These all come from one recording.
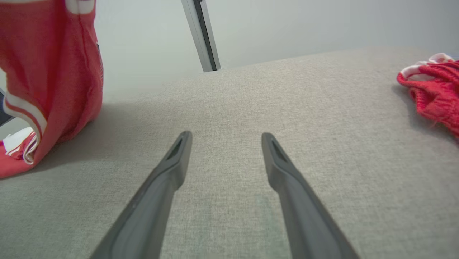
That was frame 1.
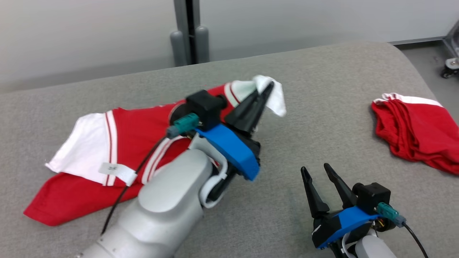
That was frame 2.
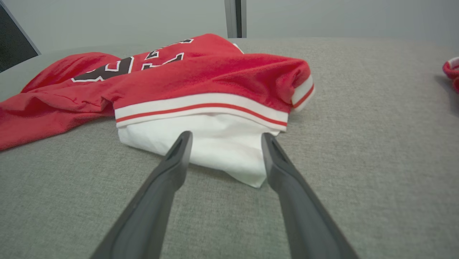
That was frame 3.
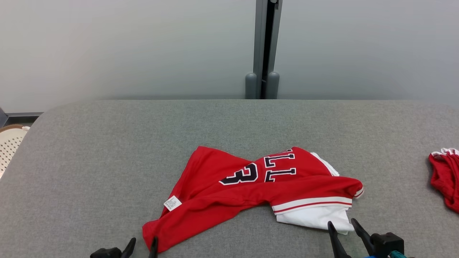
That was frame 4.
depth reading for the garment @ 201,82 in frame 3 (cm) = 14.8
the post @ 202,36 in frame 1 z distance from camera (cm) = 60.5
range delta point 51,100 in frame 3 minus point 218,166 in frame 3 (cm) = 5.2
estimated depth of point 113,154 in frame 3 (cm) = 15.7
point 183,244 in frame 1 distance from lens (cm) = 12.7
